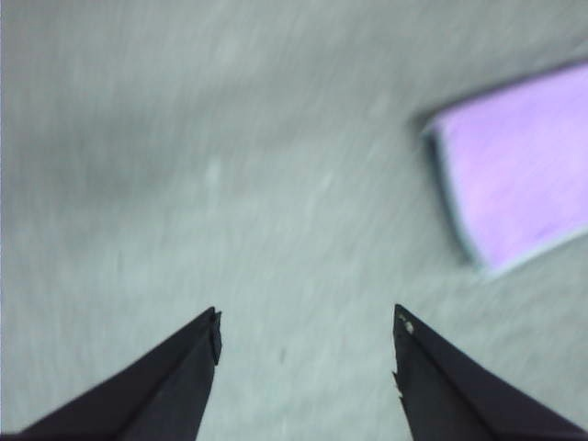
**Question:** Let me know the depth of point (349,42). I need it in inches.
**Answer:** About 11.7 in.

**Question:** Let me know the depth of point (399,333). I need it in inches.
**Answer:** About 4.4 in.

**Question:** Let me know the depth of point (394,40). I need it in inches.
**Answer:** About 11.9 in.

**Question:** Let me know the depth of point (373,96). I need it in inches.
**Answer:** About 11.8 in.

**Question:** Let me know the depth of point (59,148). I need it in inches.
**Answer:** About 10.5 in.

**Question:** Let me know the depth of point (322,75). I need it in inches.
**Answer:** About 11.6 in.

